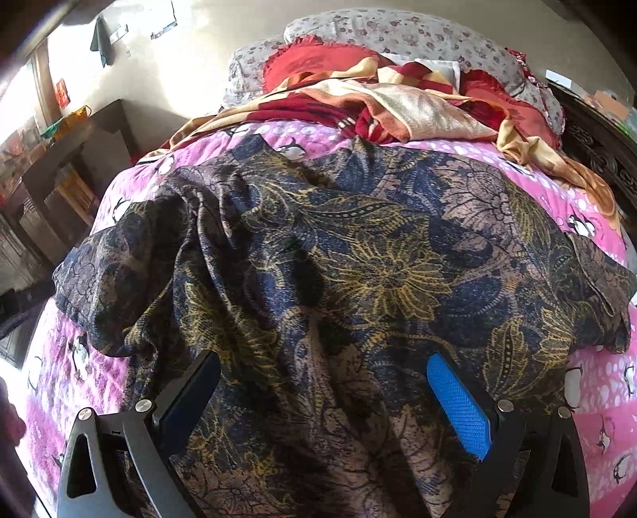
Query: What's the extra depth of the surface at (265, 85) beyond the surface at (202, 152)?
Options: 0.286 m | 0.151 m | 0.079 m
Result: 0.286 m
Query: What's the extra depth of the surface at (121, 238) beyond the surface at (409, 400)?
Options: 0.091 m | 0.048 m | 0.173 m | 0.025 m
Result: 0.048 m
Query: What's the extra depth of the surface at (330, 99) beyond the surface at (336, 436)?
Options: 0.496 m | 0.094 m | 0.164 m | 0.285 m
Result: 0.164 m
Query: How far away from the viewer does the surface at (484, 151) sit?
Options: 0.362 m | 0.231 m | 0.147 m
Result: 0.231 m
